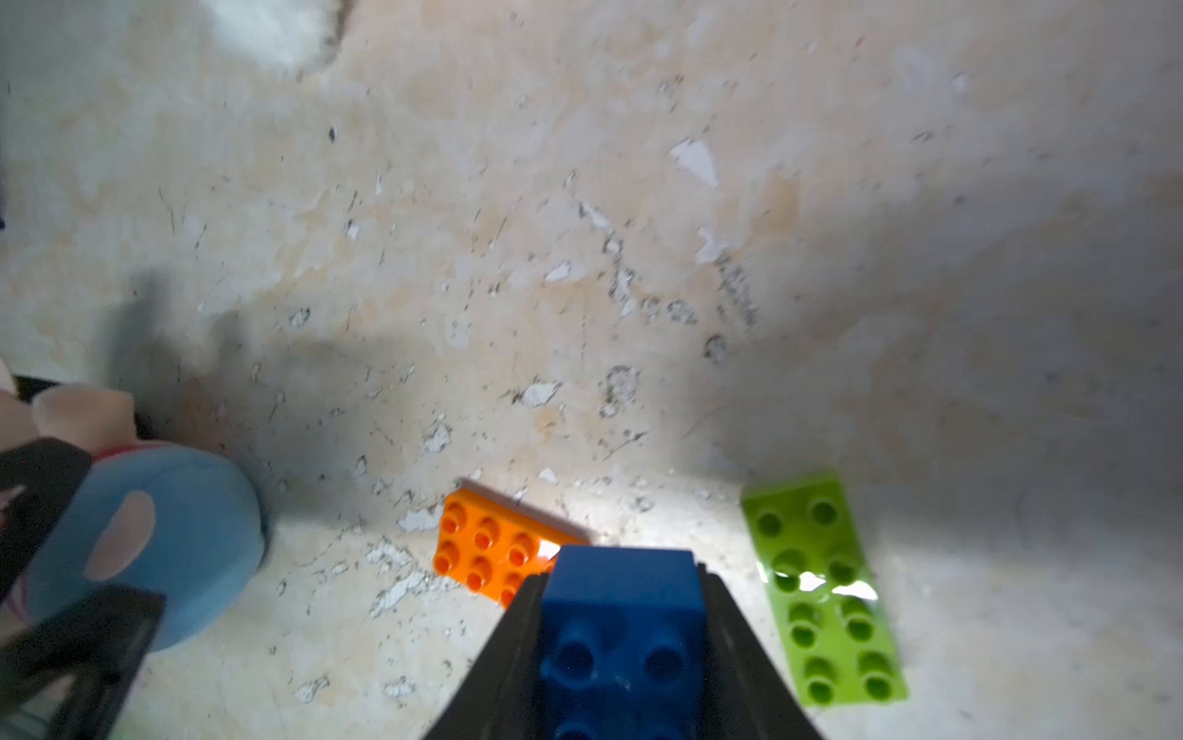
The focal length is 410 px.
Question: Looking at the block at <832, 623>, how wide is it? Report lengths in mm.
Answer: Somewhere near 31mm.

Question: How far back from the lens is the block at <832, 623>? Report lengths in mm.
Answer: Roughly 127mm.

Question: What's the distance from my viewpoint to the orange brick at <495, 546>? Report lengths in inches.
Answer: Approximately 6.5in.

